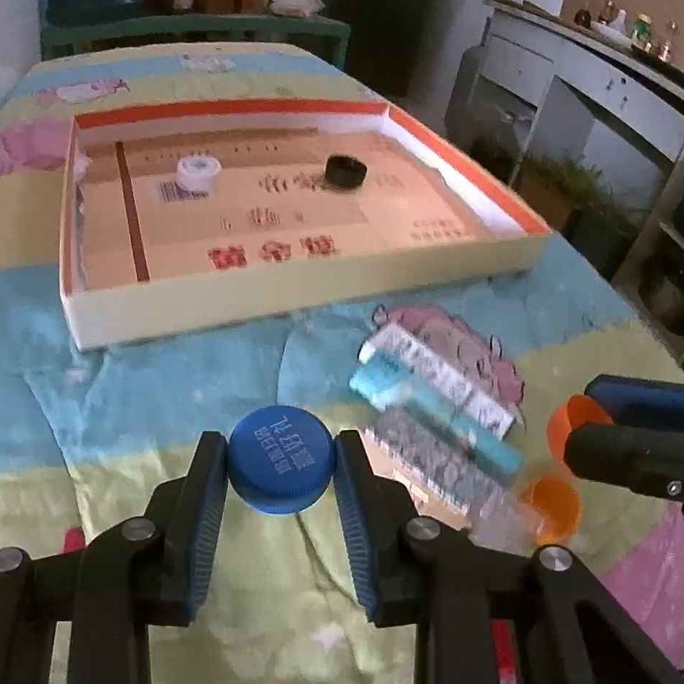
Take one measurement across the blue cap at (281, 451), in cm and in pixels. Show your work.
Actual size ≈ 3.1 cm
Edges: (280, 515), (283, 405)
Size in pixels = √((283 - 280)² + (515 - 405)²) = 110 px
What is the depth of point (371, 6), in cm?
174.6
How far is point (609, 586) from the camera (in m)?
0.130
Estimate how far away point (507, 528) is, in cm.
13.6
